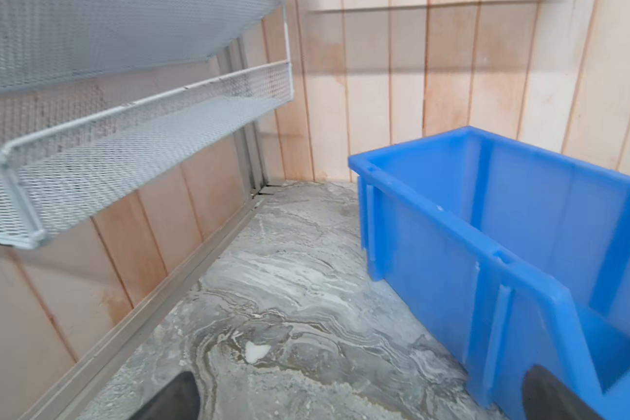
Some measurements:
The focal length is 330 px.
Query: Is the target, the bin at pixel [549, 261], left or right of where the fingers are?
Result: right
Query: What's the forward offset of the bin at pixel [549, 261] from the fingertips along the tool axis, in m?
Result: 0.184
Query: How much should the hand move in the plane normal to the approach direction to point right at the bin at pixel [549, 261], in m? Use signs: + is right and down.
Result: 0.179, 0.098
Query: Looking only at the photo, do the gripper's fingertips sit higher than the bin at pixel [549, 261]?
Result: no
